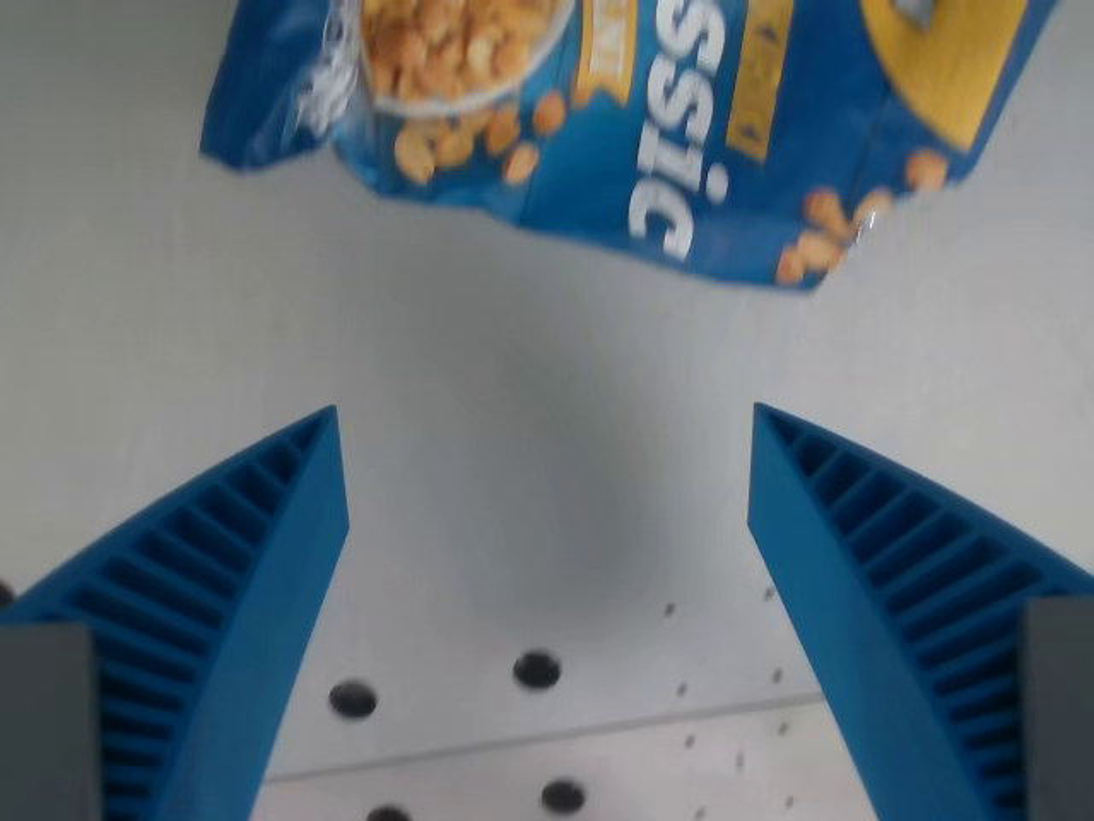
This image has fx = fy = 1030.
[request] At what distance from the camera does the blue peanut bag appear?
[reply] ~28.6cm
